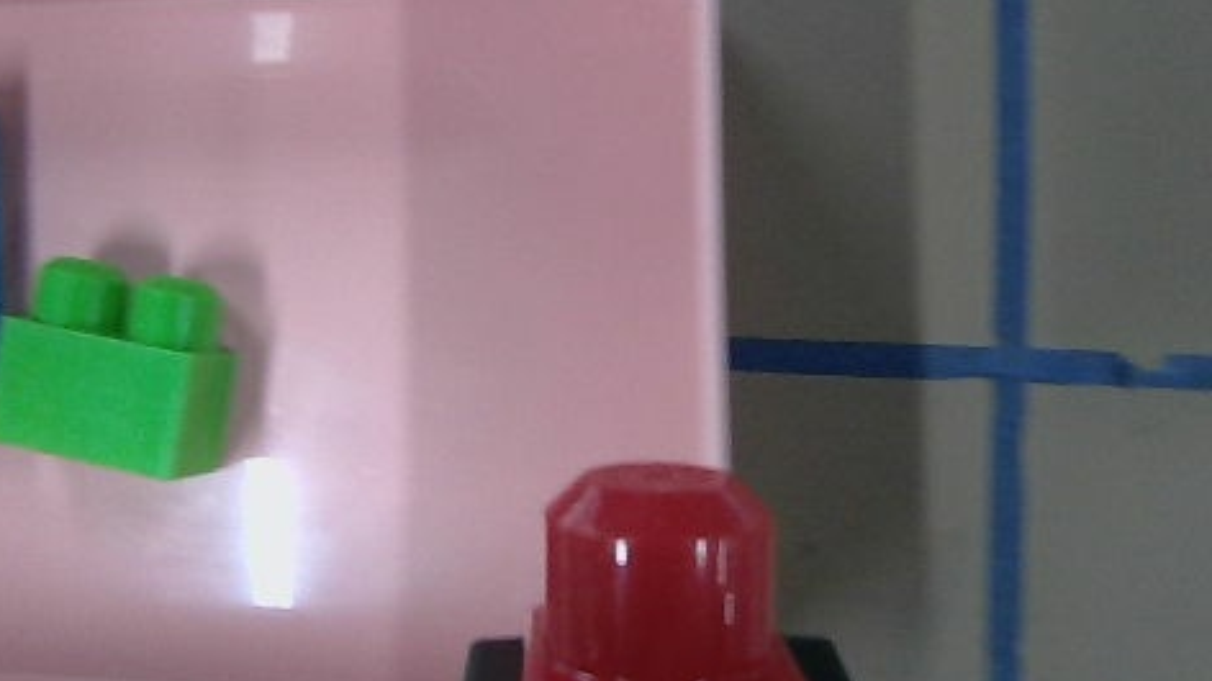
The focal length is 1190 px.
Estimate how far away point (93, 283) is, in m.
0.355
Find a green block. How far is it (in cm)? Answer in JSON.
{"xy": [114, 376], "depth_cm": 34.6}
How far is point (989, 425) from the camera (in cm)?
33.7
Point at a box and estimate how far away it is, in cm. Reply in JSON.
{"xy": [365, 73], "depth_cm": 37.5}
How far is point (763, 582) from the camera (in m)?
0.138
